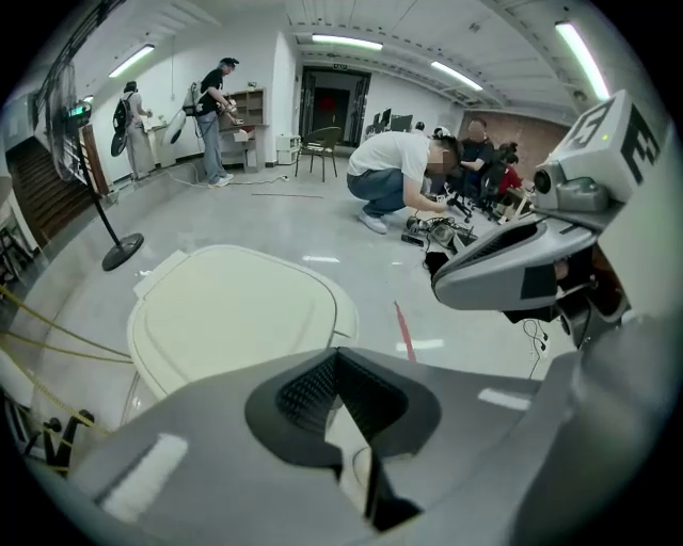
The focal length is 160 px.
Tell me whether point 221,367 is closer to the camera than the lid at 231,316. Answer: Yes.
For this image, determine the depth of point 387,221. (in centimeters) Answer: 130.4 cm.
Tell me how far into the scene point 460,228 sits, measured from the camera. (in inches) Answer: 40.7 in.
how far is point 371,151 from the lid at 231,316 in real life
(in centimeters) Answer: 112.4 cm.
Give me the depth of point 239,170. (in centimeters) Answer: 224.3 cm.
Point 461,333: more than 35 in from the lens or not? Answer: No.
